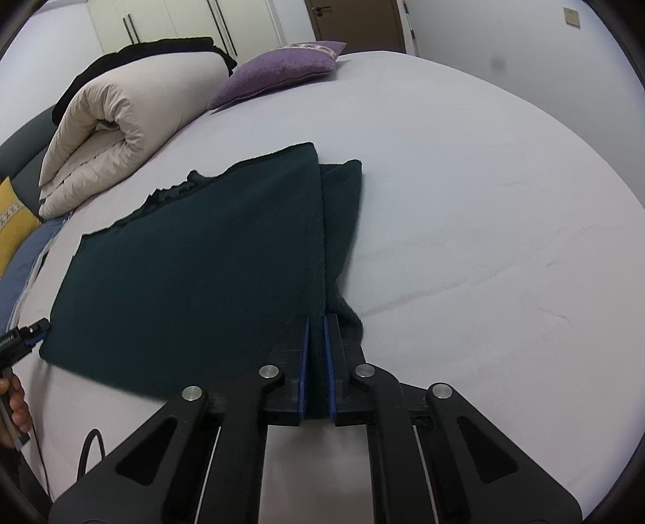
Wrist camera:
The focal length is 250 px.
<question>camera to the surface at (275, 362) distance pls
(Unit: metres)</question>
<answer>0.085 m</answer>
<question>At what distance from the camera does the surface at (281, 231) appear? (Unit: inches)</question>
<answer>7.0 in</answer>
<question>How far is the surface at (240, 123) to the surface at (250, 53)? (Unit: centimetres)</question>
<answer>196.2 cm</answer>
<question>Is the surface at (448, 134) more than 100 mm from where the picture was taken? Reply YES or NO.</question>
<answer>YES</answer>
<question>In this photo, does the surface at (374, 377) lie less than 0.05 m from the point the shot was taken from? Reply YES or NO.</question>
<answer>NO</answer>
